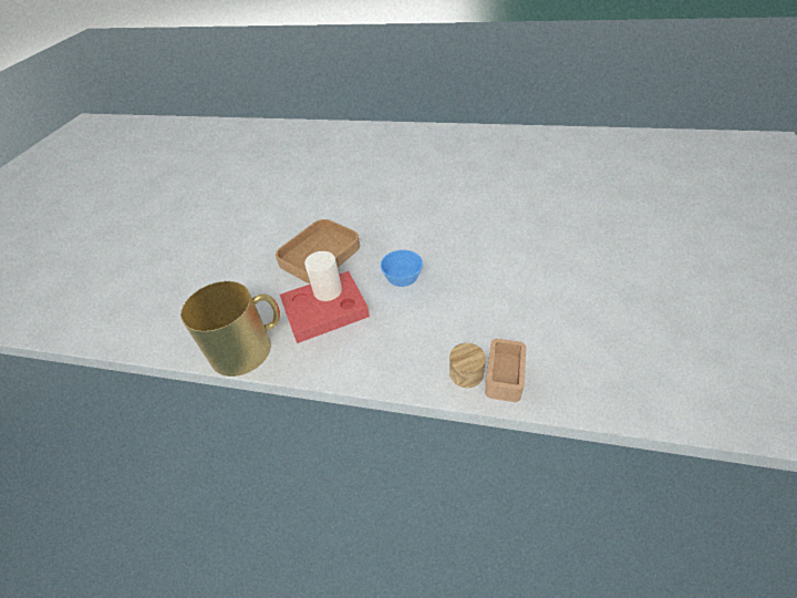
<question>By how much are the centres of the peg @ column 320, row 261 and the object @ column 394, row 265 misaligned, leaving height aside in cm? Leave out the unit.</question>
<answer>13</answer>
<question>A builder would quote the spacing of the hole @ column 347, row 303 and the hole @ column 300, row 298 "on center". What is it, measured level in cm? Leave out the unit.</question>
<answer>8</answer>
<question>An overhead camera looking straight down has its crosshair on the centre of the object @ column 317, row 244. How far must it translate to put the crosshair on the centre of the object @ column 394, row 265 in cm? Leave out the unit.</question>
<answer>17</answer>
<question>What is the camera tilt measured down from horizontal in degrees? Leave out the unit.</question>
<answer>46</answer>
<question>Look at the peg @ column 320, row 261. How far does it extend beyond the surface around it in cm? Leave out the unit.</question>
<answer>7</answer>
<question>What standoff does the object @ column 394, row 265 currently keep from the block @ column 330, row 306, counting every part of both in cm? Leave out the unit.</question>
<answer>5</answer>
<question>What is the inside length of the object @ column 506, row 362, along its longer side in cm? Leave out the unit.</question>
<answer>7</answer>
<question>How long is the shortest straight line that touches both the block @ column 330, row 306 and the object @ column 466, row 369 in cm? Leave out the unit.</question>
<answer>16</answer>
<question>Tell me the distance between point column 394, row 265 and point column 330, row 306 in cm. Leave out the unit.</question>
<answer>15</answer>
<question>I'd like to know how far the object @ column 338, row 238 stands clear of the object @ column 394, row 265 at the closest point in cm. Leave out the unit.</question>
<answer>8</answer>
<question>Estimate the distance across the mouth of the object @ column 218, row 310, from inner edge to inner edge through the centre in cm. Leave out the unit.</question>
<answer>9</answer>
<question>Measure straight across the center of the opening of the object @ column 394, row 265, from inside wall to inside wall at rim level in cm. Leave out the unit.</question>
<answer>7</answer>
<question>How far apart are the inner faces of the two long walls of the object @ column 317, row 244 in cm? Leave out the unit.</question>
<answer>10</answer>
